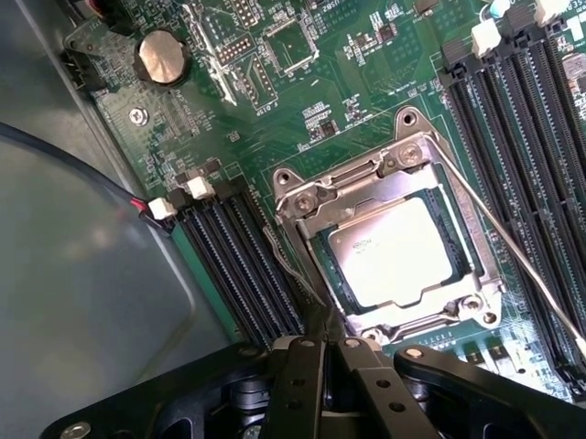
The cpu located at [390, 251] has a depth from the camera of 15 centimeters.
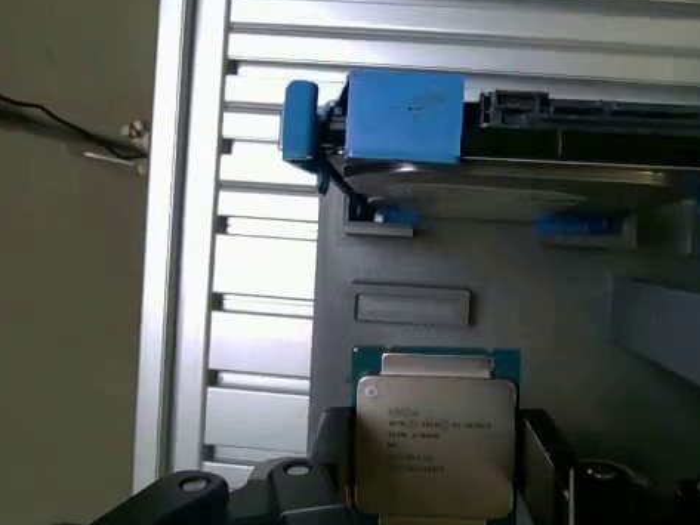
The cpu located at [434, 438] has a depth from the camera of 14 centimeters.
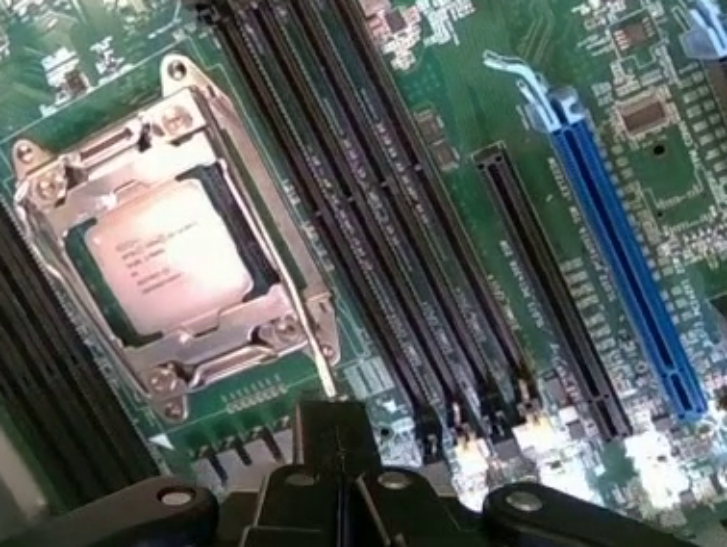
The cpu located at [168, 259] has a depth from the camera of 22 centimeters.
